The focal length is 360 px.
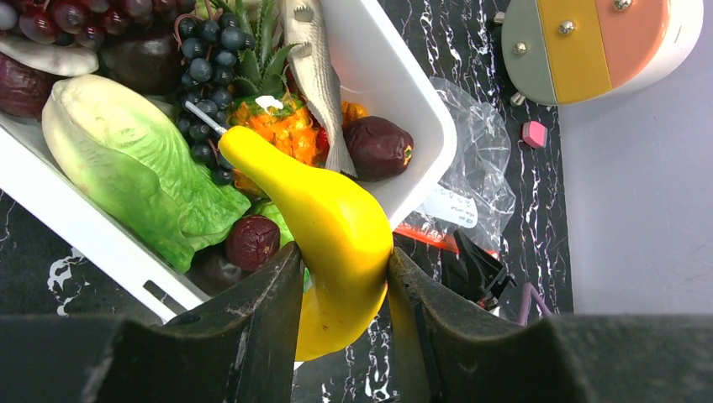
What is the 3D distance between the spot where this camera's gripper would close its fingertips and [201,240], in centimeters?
19.9

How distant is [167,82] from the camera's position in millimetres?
306

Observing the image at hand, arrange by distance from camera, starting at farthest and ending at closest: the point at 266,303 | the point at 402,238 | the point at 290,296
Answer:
1. the point at 402,238
2. the point at 290,296
3. the point at 266,303

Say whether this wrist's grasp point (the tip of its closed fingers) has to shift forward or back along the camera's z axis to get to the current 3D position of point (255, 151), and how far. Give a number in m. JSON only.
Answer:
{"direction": "back", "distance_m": 0.023}

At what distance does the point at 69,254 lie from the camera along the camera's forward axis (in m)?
0.323

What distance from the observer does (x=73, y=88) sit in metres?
0.278

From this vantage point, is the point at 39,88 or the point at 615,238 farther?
the point at 615,238

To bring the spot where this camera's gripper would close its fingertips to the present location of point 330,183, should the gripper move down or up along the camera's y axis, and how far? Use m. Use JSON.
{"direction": "up", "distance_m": 0.026}

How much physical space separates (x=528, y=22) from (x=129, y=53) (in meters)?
0.607

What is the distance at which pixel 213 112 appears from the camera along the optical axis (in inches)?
11.84

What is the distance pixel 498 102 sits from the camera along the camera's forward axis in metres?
0.672

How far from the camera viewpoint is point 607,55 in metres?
0.531

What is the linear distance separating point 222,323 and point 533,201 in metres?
0.745

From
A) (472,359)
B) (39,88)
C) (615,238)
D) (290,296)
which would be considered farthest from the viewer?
(615,238)

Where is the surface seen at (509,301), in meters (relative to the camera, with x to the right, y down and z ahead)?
(0.284, 0.173, 0.645)

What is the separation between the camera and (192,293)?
246 mm

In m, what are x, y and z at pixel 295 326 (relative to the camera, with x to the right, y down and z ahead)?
(-0.018, 0.040, 0.119)

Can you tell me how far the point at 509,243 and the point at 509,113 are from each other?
0.810ft

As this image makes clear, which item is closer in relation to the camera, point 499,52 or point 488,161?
point 488,161

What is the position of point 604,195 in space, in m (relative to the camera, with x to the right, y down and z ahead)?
(0.528, -0.020, 0.744)

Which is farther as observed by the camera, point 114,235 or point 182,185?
point 182,185

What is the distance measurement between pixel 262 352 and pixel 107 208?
27.6 cm

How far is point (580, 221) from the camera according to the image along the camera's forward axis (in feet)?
2.566

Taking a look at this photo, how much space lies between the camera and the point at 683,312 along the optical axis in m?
0.636

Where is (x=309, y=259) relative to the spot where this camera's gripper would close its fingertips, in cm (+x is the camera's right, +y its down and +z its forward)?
(-1.3, 0.1, -1.5)

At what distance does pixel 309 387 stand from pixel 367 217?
383 mm

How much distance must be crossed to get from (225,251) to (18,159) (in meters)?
0.155
